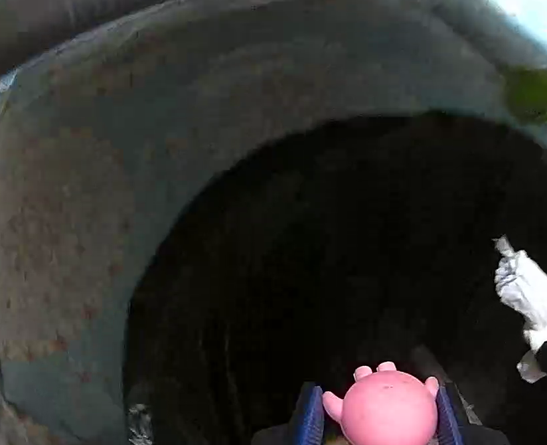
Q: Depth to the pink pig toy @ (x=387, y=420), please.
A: It's 0.095 m away.
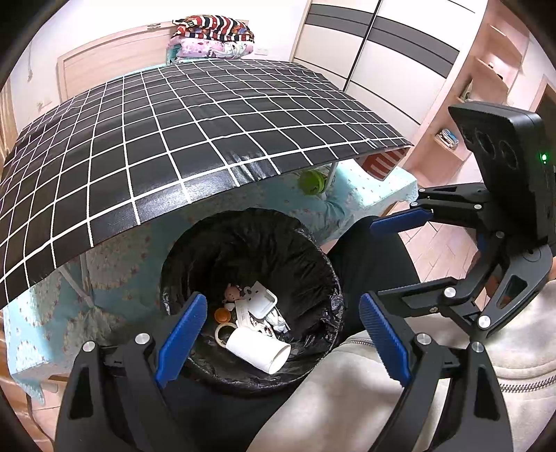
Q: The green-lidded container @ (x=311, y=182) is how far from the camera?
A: It's about 0.567 m away.
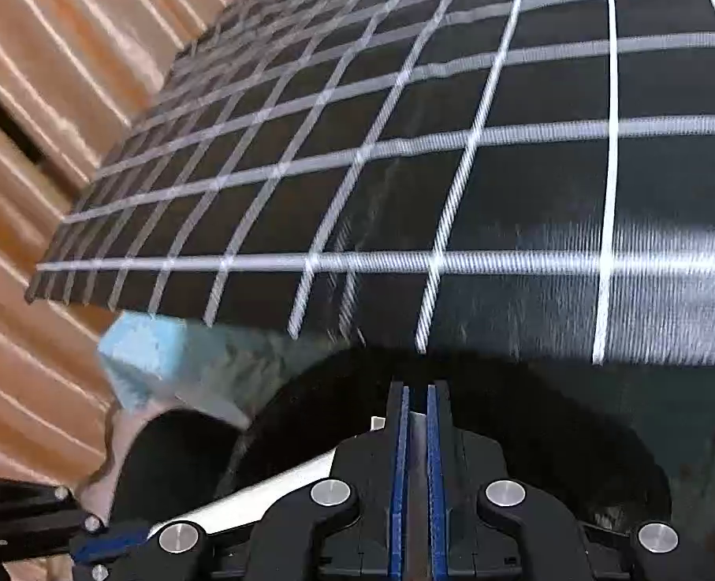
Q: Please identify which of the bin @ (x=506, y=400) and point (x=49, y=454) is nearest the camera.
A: That would be the bin @ (x=506, y=400).
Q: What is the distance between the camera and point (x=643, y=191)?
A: The depth is 0.112 m.
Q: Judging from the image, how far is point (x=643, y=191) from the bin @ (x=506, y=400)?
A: 0.121 m or so.
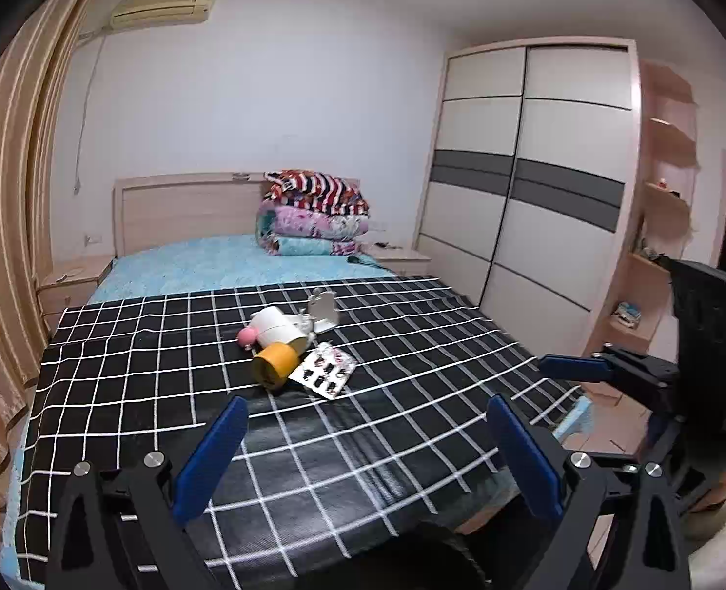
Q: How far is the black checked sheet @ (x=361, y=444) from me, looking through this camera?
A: Roughly 0.288 m from the viewpoint.
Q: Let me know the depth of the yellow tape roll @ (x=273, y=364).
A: I'd say 0.325 m.
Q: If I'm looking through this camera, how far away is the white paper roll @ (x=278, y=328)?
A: 0.405 m.
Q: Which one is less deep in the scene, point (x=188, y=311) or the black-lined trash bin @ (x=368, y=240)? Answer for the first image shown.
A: Pretty sure it's point (x=188, y=311).
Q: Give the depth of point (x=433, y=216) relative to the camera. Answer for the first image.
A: Roughly 0.191 m from the viewpoint.
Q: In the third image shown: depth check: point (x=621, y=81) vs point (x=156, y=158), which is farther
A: That would be point (x=156, y=158).
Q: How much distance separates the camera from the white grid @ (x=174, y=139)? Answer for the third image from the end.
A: Its depth is about 0.200 m.
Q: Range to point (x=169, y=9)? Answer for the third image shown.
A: Point (x=169, y=9) sits about 1.398 m away.
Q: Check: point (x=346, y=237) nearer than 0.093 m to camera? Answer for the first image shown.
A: Nope
